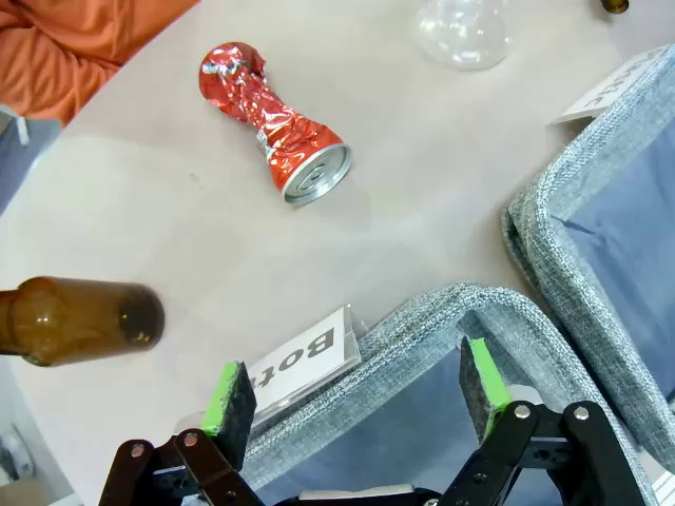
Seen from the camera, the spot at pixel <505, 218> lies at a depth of 24 centimetres.
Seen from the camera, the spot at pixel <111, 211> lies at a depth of 29 centimetres.
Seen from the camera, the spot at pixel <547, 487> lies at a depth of 21 centimetres.
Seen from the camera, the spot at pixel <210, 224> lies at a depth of 27 centimetres.
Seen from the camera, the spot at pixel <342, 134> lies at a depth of 26 centimetres.
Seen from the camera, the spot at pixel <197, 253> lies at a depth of 27 centimetres.
